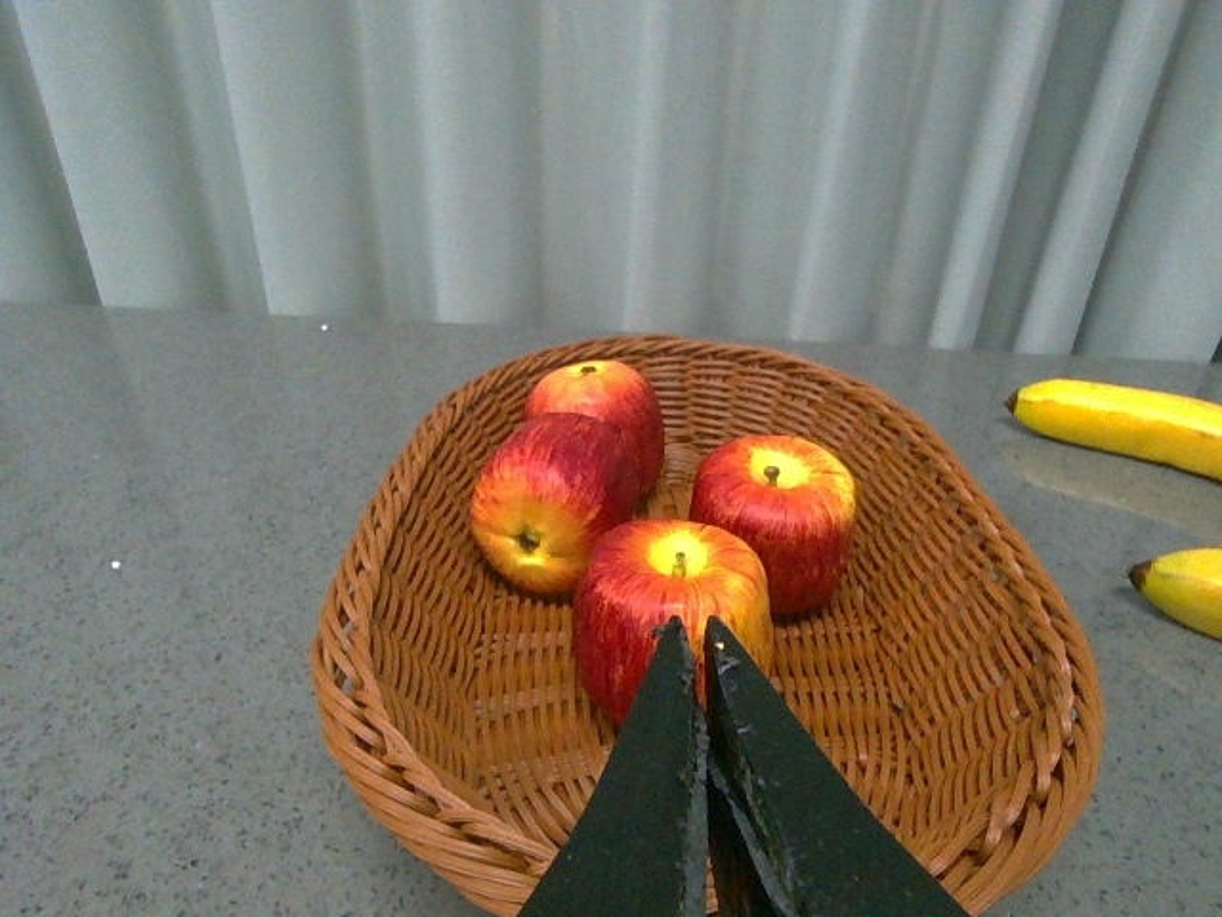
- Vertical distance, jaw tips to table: 15.2 cm
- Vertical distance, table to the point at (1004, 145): 15.9 cm
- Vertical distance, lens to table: 22.1 cm
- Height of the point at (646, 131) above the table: 15.8 cm
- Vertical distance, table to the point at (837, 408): 5.7 cm
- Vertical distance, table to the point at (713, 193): 11.0 cm
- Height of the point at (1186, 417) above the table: 3.4 cm
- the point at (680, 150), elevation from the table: 14.4 cm
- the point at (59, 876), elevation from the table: 0.0 cm
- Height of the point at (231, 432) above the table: 0.0 cm
